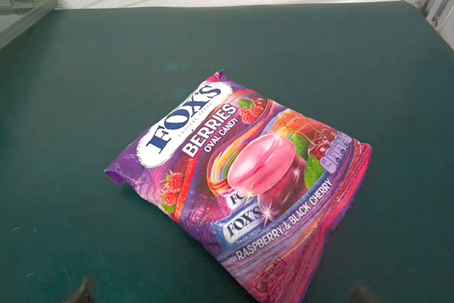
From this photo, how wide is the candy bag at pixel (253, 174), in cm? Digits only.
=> 13.8
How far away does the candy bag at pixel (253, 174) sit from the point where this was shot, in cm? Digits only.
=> 16.8
